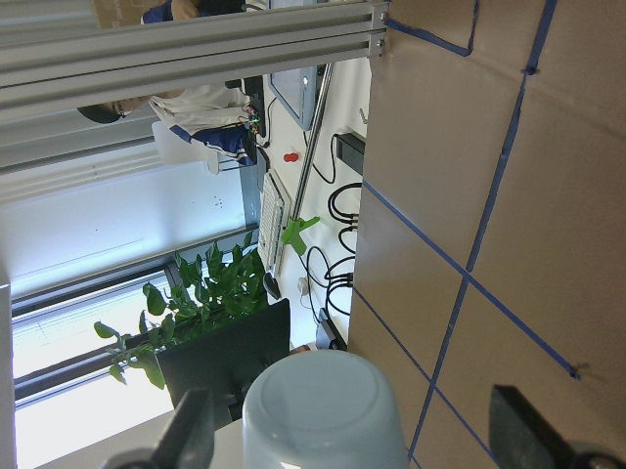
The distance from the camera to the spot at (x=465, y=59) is 46.1 centimetres.
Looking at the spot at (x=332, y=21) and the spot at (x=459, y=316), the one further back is the spot at (x=459, y=316).
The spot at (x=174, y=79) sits 46.4 centimetres from the camera.
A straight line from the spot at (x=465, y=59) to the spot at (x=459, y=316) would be 32.6 centimetres long.
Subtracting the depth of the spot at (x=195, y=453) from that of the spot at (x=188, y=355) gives 88.6 centimetres.
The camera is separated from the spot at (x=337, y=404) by 15.7 centimetres.
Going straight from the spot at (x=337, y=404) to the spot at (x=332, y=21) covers 46.4 centimetres.
